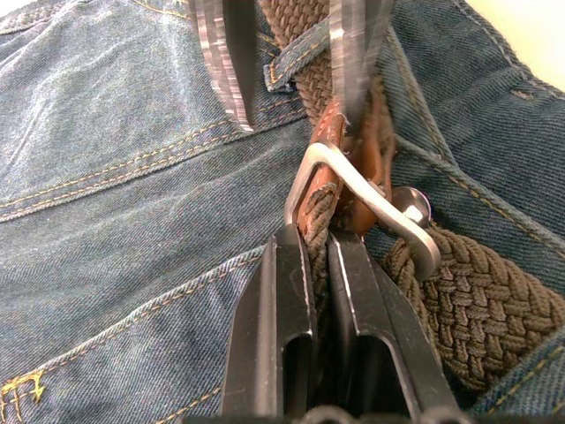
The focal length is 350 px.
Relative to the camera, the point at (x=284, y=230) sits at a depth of 3.2 inches.
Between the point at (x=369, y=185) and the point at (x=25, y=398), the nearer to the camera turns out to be the point at (x=369, y=185).
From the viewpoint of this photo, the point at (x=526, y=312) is 3.0 inches away.
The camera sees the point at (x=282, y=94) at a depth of 5.4 inches.
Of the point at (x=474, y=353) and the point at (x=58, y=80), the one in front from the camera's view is the point at (x=474, y=353).
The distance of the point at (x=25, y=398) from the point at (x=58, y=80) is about 6.0 inches.
